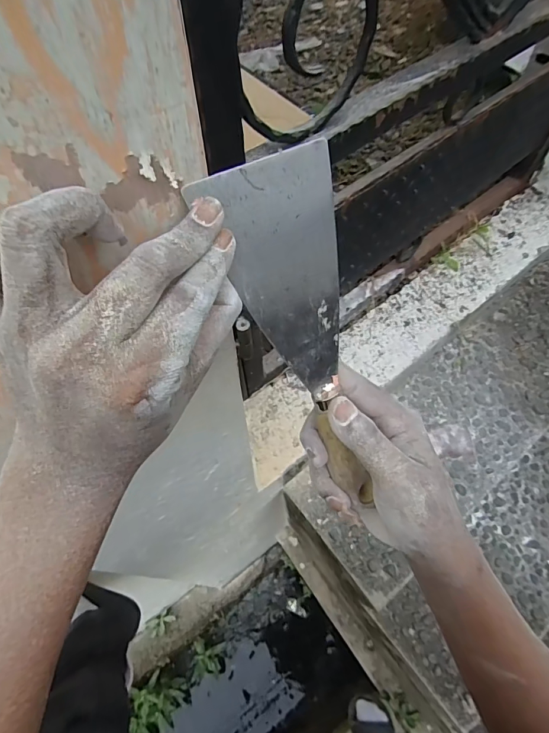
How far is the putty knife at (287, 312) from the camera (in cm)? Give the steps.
Opposite edges: (315, 138), (362, 504)
Actual span parallel to the image plane ≈ 19.1 cm
Apparent span = √((362 - 315)² + (504 - 138)²) = 369 px
Focal length ≈ 400 px
Depth = focal length × actual span / apparent span = 400 × 19.1 / 369 = 20.7 cm
